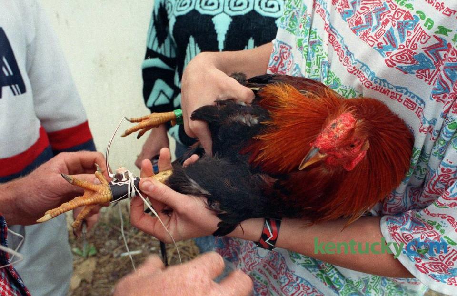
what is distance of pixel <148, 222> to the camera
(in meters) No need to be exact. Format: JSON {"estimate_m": 0.44}
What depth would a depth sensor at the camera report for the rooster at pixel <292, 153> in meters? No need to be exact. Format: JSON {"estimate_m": 0.43}
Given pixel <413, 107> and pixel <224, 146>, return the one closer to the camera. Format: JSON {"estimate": "pixel <413, 107>"}
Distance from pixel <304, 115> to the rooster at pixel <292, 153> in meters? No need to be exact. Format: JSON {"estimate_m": 0.04}
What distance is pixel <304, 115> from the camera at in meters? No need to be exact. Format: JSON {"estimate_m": 0.43}
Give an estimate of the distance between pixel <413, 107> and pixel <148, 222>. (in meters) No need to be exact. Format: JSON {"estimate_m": 0.28}
